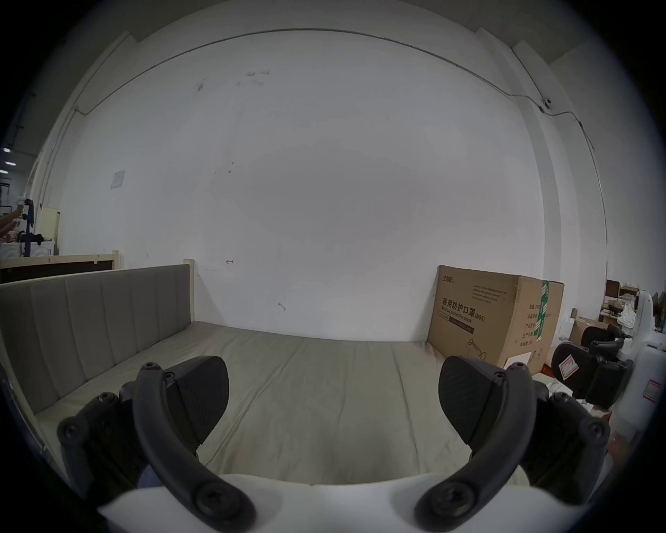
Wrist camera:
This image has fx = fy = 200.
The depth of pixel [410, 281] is 1126 mm.
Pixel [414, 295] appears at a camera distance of 1133 mm.
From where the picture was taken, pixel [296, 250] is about 1070 mm away.
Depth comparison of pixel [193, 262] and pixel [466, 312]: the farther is pixel [193, 262].
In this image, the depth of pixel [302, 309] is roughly 1090 mm.
